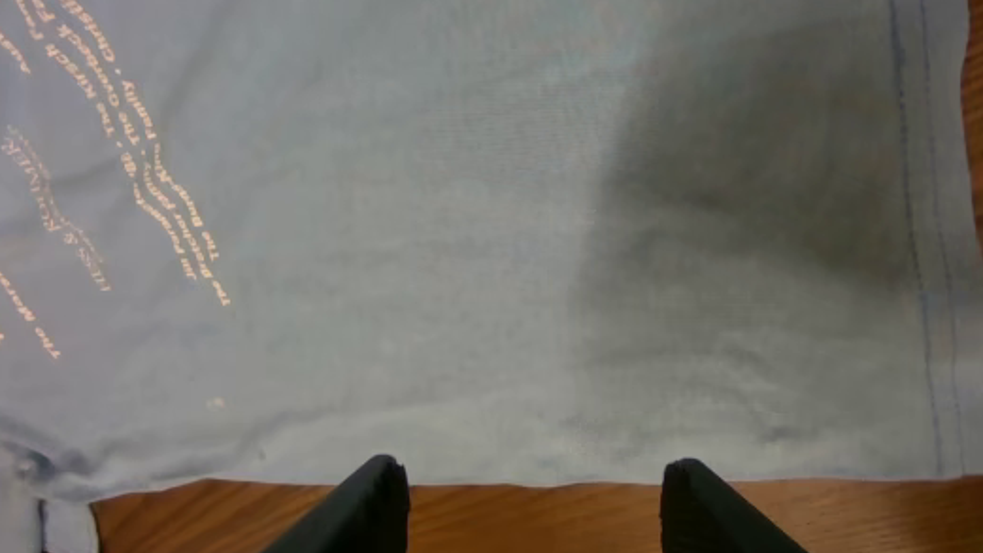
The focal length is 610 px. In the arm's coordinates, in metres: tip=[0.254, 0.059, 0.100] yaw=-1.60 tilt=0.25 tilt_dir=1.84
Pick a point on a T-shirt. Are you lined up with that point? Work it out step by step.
T-shirt: at (485, 202)
Where the gripper would land: (619, 215)
Gap right in the picture: about -0.043 m
Gap up in the picture: about 0.000 m
Picture right, in the arm's axes = (cos(yaw), sin(yaw)) = (cos(-1.60), sin(-1.60)) = (-0.029, -1.000)
Picture up, in the arm's axes = (-sin(yaw), cos(yaw)) = (1.000, -0.029)
Move = gap right * picture right + gap up * picture up = -0.043 * (-0.029, -1.000) + 0.000 * (1.000, -0.029) = (0.001, 0.043) m
Goal = tip + move = (0.254, 0.059) + (0.001, 0.043) = (0.255, 0.102) m
Length of the move = sqrt(0.001^2 + 0.043^2) = 0.043 m
Lined up (within 0.02 m)? 0.043 >= 0.02, so no
